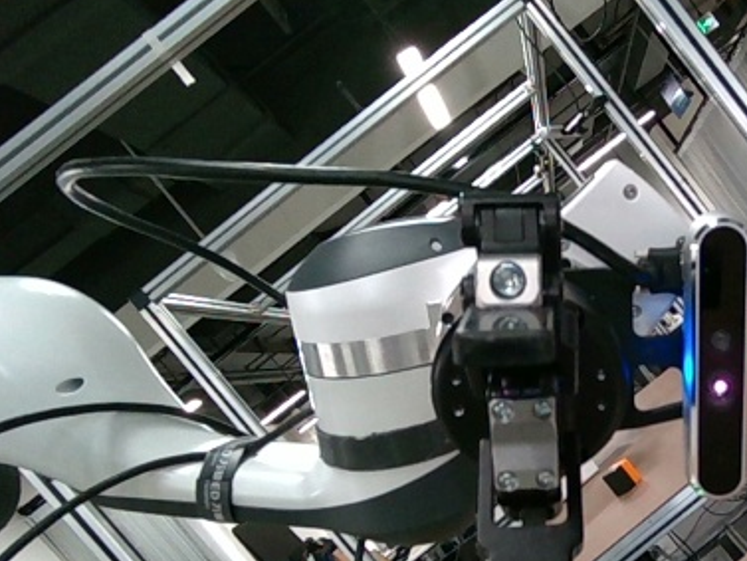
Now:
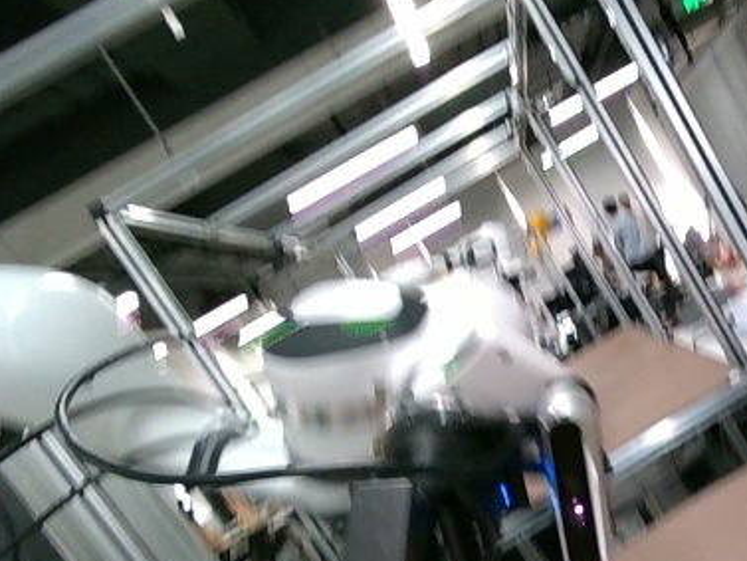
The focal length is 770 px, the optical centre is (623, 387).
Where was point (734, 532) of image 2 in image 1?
out of view
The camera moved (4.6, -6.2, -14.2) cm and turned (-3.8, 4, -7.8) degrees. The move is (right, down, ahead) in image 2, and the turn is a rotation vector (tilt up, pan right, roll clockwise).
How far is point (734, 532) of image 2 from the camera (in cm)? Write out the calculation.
Same point in image 1: out of view, so can't triangulate
Depth by eye ≈ 126.7 cm
